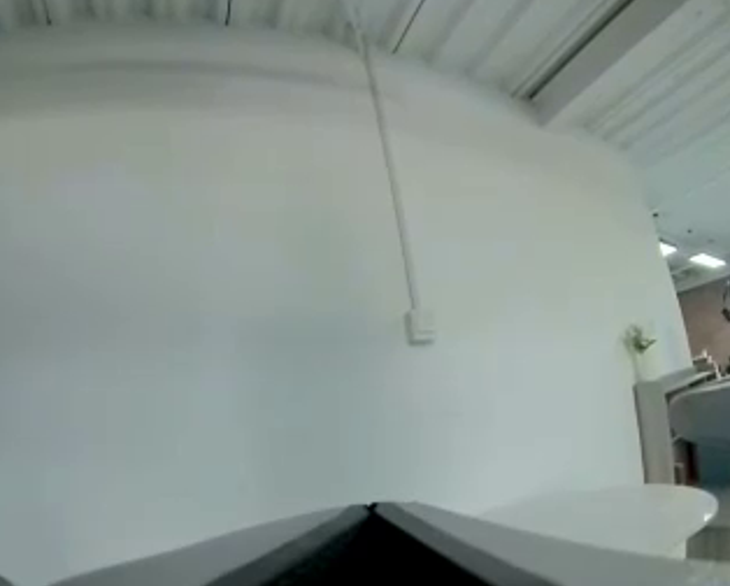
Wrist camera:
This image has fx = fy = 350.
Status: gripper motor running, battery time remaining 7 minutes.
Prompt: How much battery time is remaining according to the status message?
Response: 7 minutes

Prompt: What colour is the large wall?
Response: White

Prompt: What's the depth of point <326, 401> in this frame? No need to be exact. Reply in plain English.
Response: The distance between the lens and point <326, 401> is 81 cm.

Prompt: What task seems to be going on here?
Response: No clear task can be seen, as the camera is mostly facing a blank wall.

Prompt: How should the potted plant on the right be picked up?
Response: Gently by its pot, kept upright

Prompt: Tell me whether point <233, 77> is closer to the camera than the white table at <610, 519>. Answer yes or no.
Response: no

